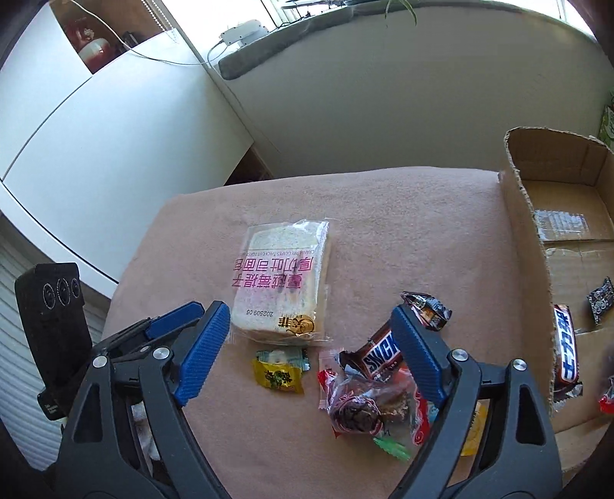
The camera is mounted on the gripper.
Give me the depth of the spot at pixel x=427, y=286. 16.8 cm.
The spot at pixel x=388, y=332 and the spot at pixel x=399, y=131: which of them is farther from the lens? The spot at pixel x=399, y=131.
At what distance from the camera does the spot at pixel x=428, y=156 appear? 58.6 cm.
Verify: the spot at pixel x=408, y=154 has smaller depth from the camera than the spot at pixel x=297, y=327. Reply YES or NO. NO.
Does the spot at pixel x=487, y=321 fall at a range of less than 6 cm from the camera? Reply YES or NO. NO.
I need the actual distance from the spot at pixel x=297, y=327 to the spot at pixel x=427, y=286, not the on-screen one. 10.5 cm.
How far from the spot at pixel x=408, y=154 is the spot at pixel x=399, y=131? 8.5 cm.
